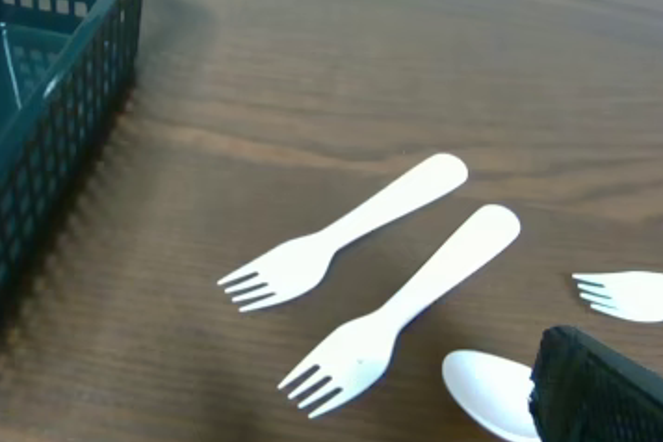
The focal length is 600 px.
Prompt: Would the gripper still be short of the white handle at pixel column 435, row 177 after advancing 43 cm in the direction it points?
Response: nope

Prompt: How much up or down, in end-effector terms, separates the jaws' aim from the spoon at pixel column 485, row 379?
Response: 11.9 cm down

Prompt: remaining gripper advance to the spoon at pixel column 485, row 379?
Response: roughly 11.3 cm

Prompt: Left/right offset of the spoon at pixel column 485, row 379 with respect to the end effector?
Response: 9.7 cm to the right

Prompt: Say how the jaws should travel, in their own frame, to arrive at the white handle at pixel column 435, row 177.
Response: 10.1 cm to the right, 8.1 cm down and 22.1 cm forward

